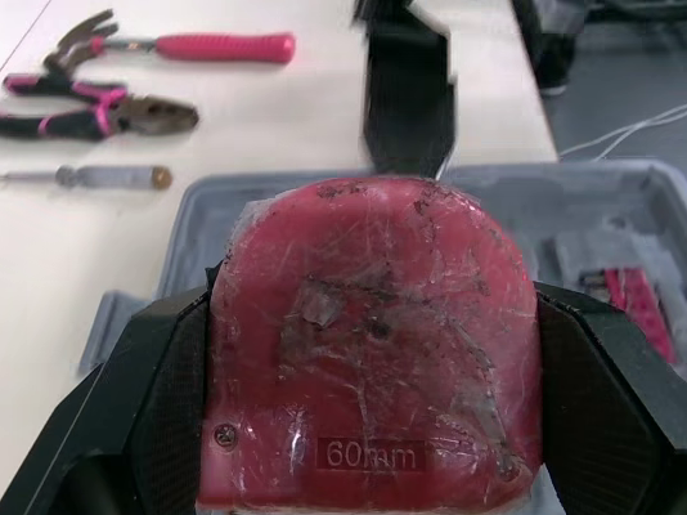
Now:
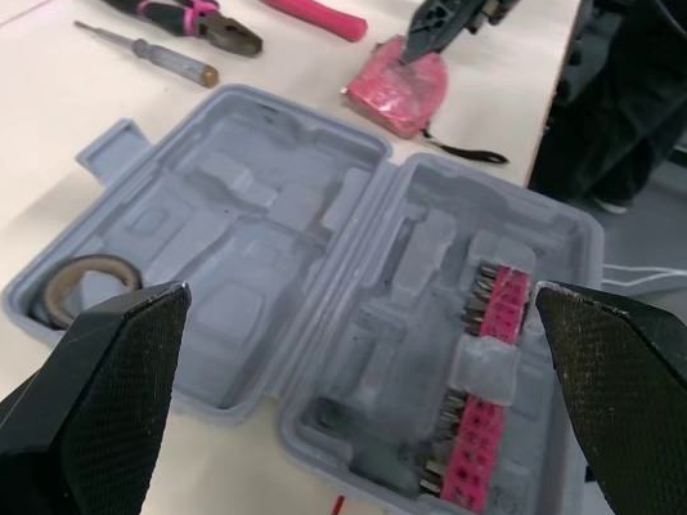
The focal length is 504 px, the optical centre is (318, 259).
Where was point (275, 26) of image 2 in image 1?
[196, 81]
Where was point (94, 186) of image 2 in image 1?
hidden
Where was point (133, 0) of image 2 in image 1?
[30, 124]
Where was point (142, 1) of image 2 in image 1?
[40, 121]
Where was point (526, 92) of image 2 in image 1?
[491, 38]
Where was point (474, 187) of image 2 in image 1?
[519, 184]
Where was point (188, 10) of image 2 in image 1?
[97, 109]
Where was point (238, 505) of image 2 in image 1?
out of view
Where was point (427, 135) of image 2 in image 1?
hidden
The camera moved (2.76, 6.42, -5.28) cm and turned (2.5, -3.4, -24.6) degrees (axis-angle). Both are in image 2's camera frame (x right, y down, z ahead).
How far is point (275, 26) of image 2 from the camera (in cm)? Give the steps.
Match in image 1: (196, 81)
Lens distortion: small
Corrected for the turn = (196, 81) rotated by (-2.5, 3.4, 24.6) degrees = (306, 79)
Parallax in y = 79 - 26 = 53 px
Pixels from centre = 79 - 259 = -180 px
Depth = (focal length * move down - pixels from centre * move ahead) / parallax = (504 * 6.42 - (-180) * (-5.28)) / 53 = (3235.68 - 950.4) / 53 = 2285.28 / 53 = 43.1 cm
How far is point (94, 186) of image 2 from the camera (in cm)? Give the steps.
Match in image 1: hidden, so can't triangulate
Depth ~ 28.0 cm
